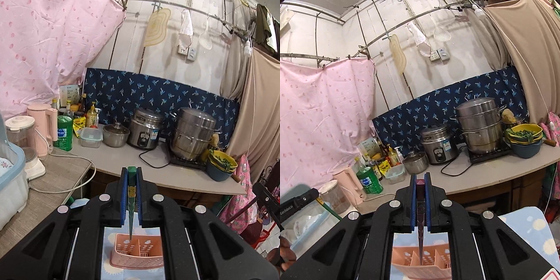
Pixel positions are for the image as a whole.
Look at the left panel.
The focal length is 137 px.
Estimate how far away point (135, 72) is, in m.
1.137
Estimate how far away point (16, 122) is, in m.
0.376
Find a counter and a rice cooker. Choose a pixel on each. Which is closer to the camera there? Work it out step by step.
Counter: at (176, 176), depth ~ 75.2 cm
Rice cooker: at (145, 131), depth ~ 90.7 cm
Depths: 75.2 < 90.7
Answer: counter
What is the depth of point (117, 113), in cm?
121.5
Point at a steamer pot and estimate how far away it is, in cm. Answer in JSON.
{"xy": [193, 133], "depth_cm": 78.6}
